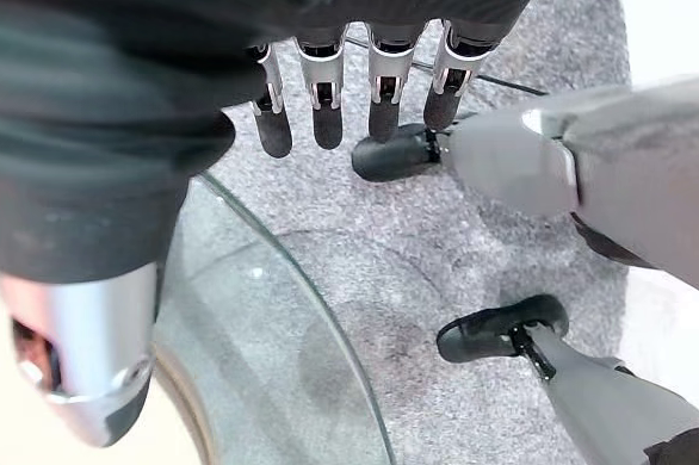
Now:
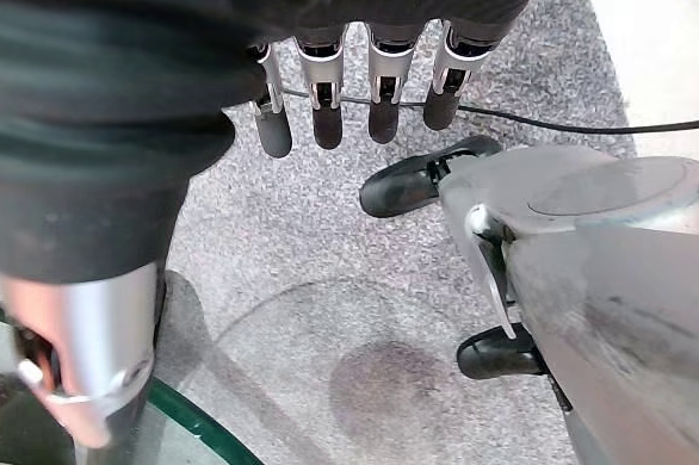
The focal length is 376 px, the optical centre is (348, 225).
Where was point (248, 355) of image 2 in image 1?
[223, 298]
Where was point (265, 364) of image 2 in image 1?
[239, 310]
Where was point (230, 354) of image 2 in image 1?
[203, 294]
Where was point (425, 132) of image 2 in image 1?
hidden
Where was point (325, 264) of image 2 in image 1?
[326, 213]
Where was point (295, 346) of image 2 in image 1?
[275, 295]
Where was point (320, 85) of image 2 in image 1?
on the gripper
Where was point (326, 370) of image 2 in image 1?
[302, 324]
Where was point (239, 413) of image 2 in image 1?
[198, 359]
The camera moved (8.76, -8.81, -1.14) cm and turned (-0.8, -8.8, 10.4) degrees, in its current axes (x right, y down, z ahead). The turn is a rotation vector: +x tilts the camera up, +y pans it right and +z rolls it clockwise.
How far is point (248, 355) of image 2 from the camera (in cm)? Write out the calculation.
Same point in image 1: (223, 298)
Lens distortion: small
Without the rotation = (223, 298) rotated by (0.8, 8.8, -10.4) degrees = (298, 306)
Disparity in x = 298 − 248 = 50 px
Pixels from centre = 298 − 348 = -50 px
Depth = (focal length × move right − pixels from centre × move ahead) / disparity = (376 × 8.76 − (-50) × (-1.14)) / 50 = (3293.76 − 57) / 50 = 3236.76 / 50 = 64.7 cm
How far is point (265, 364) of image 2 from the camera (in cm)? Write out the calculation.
Same point in image 1: (239, 310)
Lens distortion: small
Without the rotation = (239, 310) rotated by (0.8, 8.8, -10.4) degrees = (315, 315)
Disparity in x = 315 − 265 = 50 px
Pixels from centre = 315 − 348 = -33 px
Depth = (focal length × move right − pixels from centre × move ahead) / disparity = (376 × 8.76 − (-33) × (-1.14)) / 50 = (3293.76 − 37.62) / 50 = 3256.14 / 50 = 65.1 cm
